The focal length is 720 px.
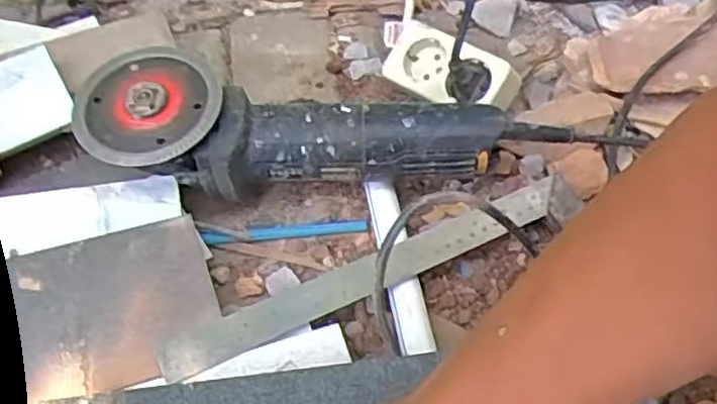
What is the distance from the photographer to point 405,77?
1.978 ft

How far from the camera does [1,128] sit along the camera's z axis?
20.79 inches

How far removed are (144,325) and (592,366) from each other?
0.900 feet

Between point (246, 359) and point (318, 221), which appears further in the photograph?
point (318, 221)

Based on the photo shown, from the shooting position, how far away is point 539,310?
0.868 feet

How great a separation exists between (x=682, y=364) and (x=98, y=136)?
1.211 feet

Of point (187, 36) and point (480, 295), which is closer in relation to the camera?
point (480, 295)

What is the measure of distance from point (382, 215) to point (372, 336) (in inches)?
3.76

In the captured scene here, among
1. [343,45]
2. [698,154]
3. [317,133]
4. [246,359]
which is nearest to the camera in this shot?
[698,154]

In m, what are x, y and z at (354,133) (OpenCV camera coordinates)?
(-0.002, -0.047, 0.492)

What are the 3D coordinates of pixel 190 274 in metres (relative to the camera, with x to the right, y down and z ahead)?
(-0.106, 0.045, 0.453)

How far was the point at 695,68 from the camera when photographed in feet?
1.909

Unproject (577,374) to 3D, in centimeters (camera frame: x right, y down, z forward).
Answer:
(7.7, 6.1, 25.3)

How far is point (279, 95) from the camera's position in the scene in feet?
2.113

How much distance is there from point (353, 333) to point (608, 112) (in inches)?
10.47

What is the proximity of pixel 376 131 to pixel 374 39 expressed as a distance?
20.8cm

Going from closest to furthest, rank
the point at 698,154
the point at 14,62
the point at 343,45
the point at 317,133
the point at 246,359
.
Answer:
the point at 698,154
the point at 246,359
the point at 317,133
the point at 14,62
the point at 343,45

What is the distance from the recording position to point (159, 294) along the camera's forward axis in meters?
0.441

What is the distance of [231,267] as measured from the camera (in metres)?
0.524

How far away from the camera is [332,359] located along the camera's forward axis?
0.434 metres

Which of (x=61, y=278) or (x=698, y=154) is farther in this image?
(x=61, y=278)

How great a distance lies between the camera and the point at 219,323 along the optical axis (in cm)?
43.6

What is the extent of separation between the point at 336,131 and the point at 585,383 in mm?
280
